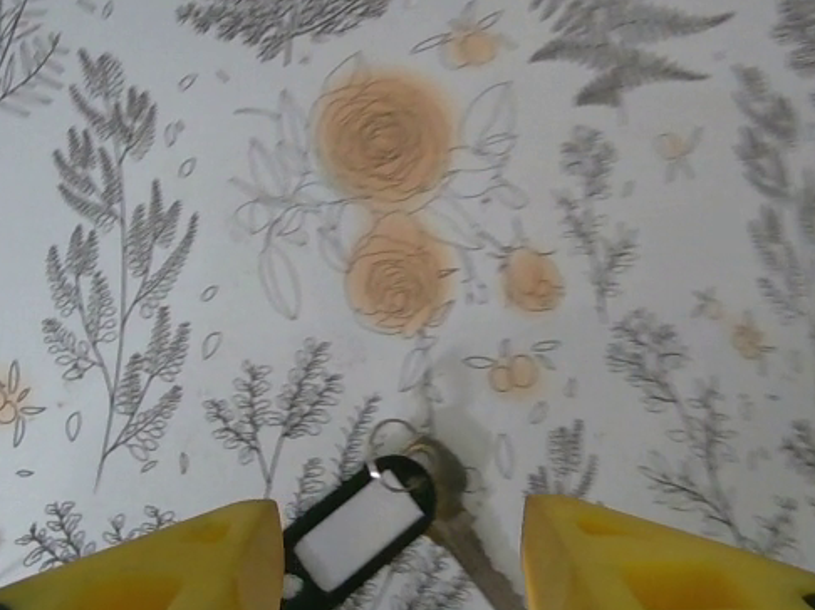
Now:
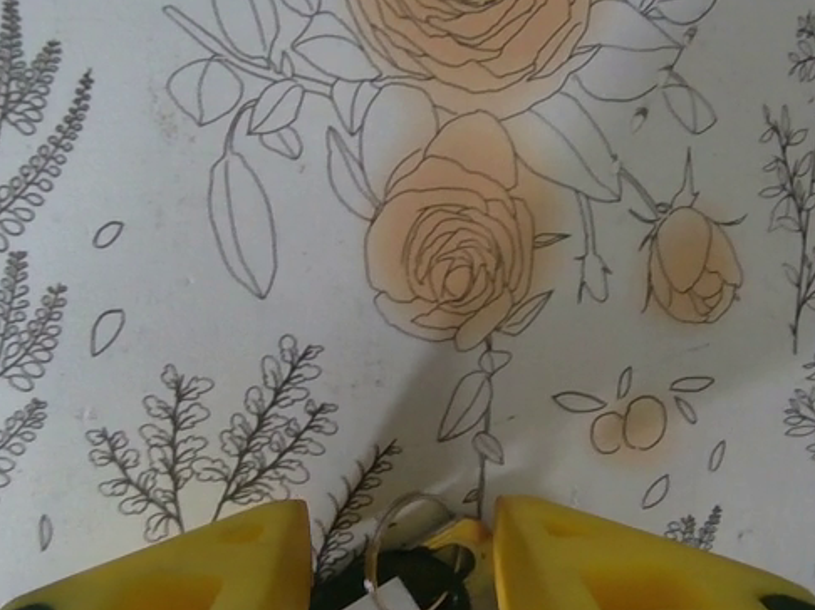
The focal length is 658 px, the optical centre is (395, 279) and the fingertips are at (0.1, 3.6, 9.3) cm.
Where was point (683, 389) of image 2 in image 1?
[540, 349]
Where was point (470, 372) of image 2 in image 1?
[413, 350]
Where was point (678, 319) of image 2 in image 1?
[528, 309]
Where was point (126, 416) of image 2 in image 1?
[225, 391]
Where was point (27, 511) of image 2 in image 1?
[173, 451]
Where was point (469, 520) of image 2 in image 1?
[427, 436]
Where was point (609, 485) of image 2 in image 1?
[508, 410]
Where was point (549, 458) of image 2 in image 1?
[468, 396]
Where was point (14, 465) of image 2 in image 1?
[165, 424]
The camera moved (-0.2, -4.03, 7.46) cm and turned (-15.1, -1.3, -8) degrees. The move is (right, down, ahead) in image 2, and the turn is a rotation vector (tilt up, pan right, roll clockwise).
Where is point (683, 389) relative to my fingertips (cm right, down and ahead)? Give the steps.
Same point in image 1: (540, 349)
Lens distortion: small
With the camera's turn undone = (540, 349) rotated by (15.1, 1.3, 8) degrees = (557, 196)
Parallax in y = 196 - 389 = -193 px
Pixels from centre = 196 - 279 = -83 px
Depth = (focal length × move down - pixels from centre × move ahead) / parallax = (658 × (-4.03) - (-83) × 7.46) / (-193) = (-2651.74 - (-619.18)) / (-193) = -2032.56 / (-193) = 10.5 cm
Right of the camera = (x - centre x) × depth / focal length = (683 - 395) × 10.5 / 658 = 4.6 cm
Down from the camera = (y - centre y) × depth / focal length = (389 - 279) × 10.5 / 658 = 1.8 cm
From the fingertips = (right, down, depth) - fingertips = (4.6, 1.8, 10.5) - (0.1, 3.6, 9.3) = (4.5, -1.8, 1.2) cm
Is that point where the fingertips would close? no
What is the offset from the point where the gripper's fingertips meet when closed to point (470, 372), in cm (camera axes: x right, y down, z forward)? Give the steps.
Same point in image 1: (413, 350)
Lens distortion: small
With the camera's turn undone = (413, 350) rotated by (15.1, 1.3, 8) degrees = (430, 179)
Parallax in y = 179 - 372 = -193 px
Pixels from centre = 179 - 279 = -100 px
Depth = (focal length × move down - pixels from centre × move ahead) / parallax = (658 × (-4.03) - (-100) × 7.46) / (-193) = (-2651.74 - (-746)) / (-193) = -1905.74 / (-193) = 9.9 cm
Right of the camera = (x - centre x) × depth / focal length = (470 - 395) × 9.9 / 658 = 1.1 cm
Down from the camera = (y - centre y) × depth / focal length = (372 - 279) × 9.9 / 658 = 1.4 cm
From the fingertips = (right, down, depth) - fingertips = (1.1, 1.4, 9.9) - (0.1, 3.6, 9.3) = (1.0, -2.2, 0.6) cm
Is that point where the fingertips would close? maybe
